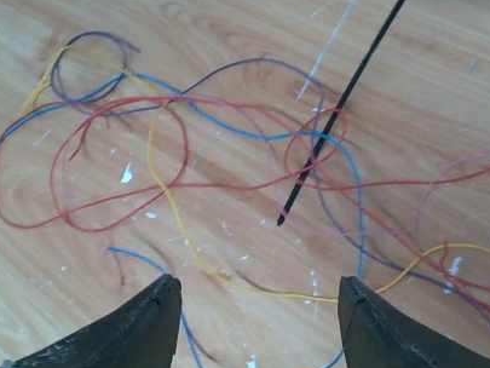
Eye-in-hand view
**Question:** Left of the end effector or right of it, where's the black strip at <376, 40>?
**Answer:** right

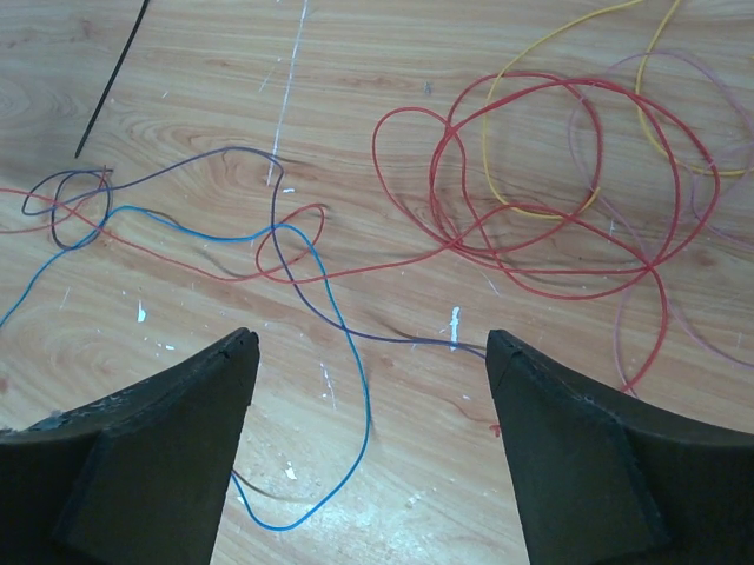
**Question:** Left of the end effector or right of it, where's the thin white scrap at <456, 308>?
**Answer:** right

